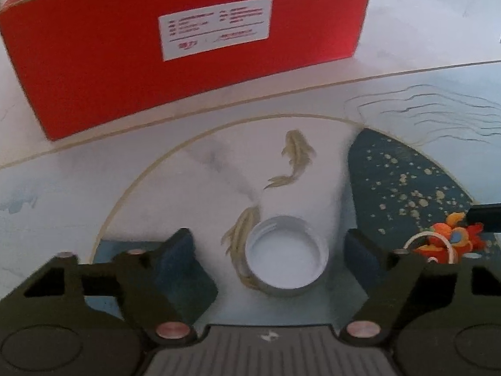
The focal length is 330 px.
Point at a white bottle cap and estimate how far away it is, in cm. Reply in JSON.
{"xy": [286, 257], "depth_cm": 15.9}
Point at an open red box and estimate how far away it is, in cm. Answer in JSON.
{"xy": [190, 41], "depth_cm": 20.4}
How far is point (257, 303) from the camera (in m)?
0.14
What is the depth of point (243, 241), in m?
0.17
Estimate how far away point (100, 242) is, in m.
0.16
